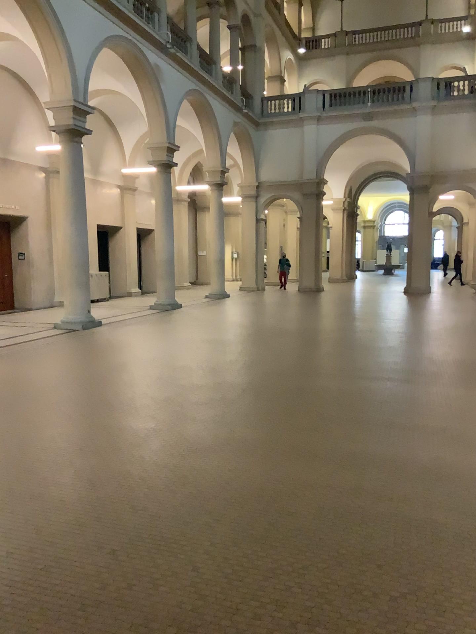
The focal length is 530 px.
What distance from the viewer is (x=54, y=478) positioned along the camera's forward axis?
12.0 feet

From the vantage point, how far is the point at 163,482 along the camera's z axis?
356cm

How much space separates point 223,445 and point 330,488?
104cm

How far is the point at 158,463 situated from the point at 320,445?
130 cm

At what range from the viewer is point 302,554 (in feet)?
8.95

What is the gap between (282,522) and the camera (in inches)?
120

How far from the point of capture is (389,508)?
3.22m

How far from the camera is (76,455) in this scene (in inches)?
159

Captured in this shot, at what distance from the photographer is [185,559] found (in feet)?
8.81

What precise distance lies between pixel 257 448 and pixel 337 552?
1.51 meters

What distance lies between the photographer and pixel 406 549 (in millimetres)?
2768

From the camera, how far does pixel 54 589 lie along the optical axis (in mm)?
2443

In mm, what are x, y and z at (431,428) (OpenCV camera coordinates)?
(1696, 1034, 4598)

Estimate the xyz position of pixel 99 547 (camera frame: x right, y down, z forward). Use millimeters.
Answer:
(-732, 1262, 2799)

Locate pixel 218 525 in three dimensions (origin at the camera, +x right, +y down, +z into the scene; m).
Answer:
(-0.11, 1.24, 3.03)
